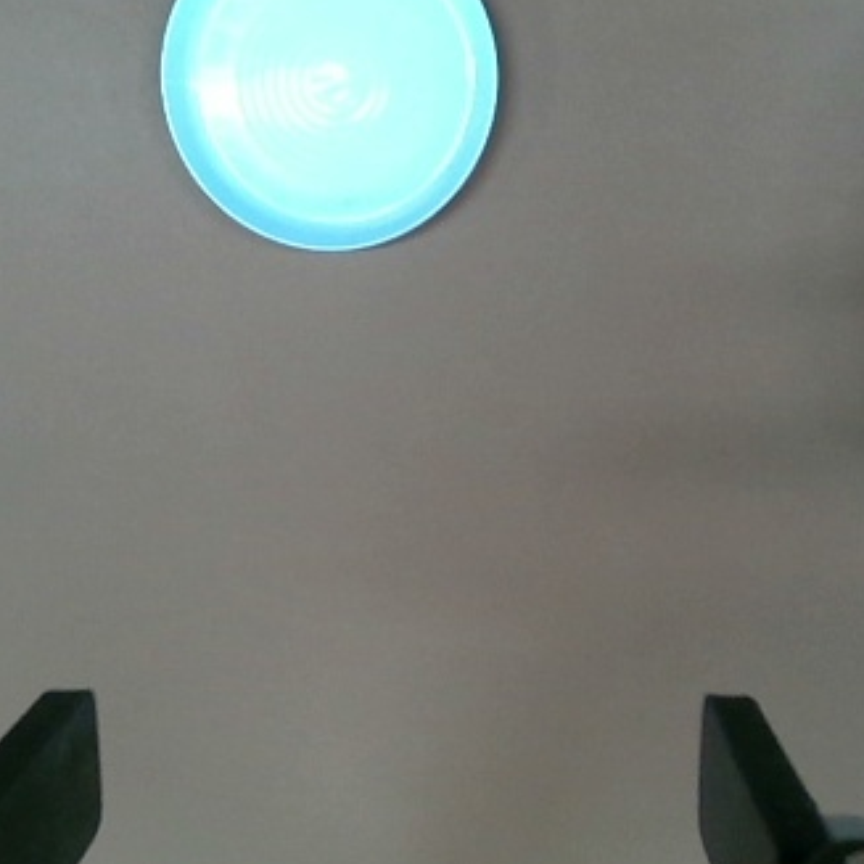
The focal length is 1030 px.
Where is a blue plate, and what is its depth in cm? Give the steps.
Position in the image: (328, 75)
Endpoints: (162, 75), (498, 75)
Size in pixels = 498 - 162 = 336 px
Actual size ≈ 18.5 cm
Depth = focal length * actual size / size in pixels = 1030 * 18.5 / 336 = 56.7 cm
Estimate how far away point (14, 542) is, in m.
0.638
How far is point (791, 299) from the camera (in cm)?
58.4
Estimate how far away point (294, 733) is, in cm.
65.3
